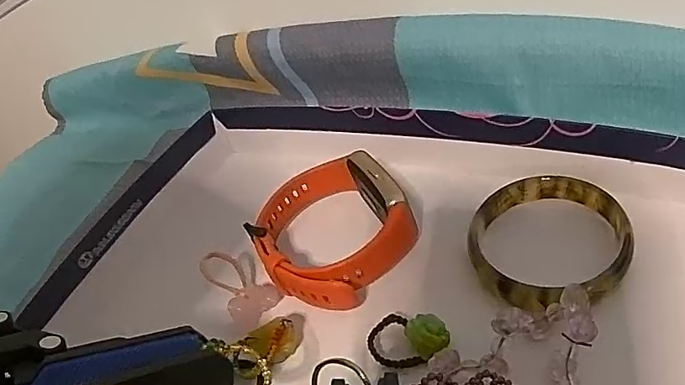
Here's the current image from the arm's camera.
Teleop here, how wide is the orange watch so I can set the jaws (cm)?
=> Around 6.0 cm
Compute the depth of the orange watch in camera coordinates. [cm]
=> Around 17.7 cm
